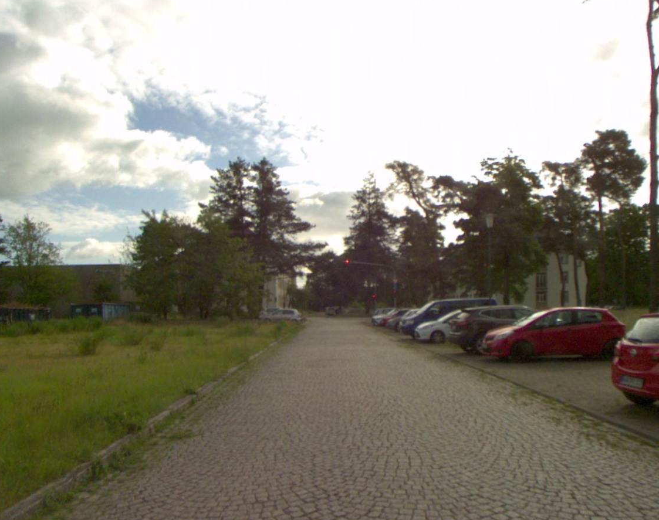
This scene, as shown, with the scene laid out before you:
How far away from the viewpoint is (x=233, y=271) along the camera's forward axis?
45854 millimetres

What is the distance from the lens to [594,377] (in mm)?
12137

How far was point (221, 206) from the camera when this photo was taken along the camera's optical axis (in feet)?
231

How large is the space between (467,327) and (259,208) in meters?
59.1

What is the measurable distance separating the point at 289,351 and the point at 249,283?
2812 cm

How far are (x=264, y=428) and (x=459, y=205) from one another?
4440 cm

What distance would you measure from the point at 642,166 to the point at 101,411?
53182 mm

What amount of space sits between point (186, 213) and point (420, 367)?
3748 cm

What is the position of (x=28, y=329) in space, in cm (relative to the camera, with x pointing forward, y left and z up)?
(2773, 1584, -374)

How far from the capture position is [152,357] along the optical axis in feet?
56.7

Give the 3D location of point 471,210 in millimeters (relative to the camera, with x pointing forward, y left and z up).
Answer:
(48414, -12667, 4255)

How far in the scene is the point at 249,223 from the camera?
6509 centimetres

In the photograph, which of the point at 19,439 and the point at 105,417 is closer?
the point at 19,439

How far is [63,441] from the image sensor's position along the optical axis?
18.8 ft

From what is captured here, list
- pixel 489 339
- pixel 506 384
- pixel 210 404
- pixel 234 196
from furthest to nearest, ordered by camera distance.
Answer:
pixel 234 196, pixel 489 339, pixel 506 384, pixel 210 404

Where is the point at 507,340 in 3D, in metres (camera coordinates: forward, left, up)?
(14.36, -4.84, -2.22)

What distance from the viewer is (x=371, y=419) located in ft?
25.0

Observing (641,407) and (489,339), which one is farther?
(489,339)

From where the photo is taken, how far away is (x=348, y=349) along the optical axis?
21.2 m

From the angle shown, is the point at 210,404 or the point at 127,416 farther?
the point at 210,404

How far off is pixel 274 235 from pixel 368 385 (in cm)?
6272

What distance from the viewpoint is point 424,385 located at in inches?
437

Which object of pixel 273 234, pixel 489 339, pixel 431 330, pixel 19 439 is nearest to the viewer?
pixel 19 439
